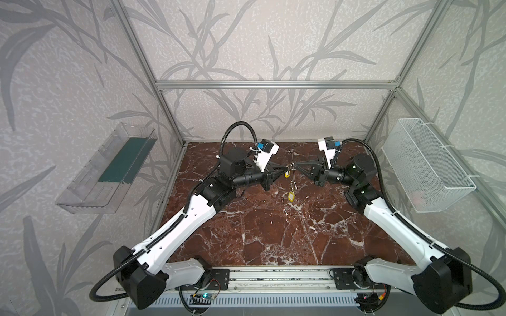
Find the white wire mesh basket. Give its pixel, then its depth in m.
(429, 183), 0.789 m
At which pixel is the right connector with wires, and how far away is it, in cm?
(381, 297), 70.7 cm
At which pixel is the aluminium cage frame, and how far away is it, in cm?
(448, 145), 70.9 cm
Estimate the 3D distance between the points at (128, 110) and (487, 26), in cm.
129.8
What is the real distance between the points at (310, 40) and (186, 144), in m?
0.912
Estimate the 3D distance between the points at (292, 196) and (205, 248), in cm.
47.1
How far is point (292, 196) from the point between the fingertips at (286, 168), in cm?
9.5
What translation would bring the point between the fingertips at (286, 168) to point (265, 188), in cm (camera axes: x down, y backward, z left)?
5.6, 6.4, 7.0
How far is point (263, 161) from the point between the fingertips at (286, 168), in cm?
11.1
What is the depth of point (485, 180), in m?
0.607
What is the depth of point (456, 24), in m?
0.696
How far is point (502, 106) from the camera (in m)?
0.569
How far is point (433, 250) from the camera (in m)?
0.420
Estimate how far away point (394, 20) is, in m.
0.785
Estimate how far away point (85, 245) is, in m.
0.618
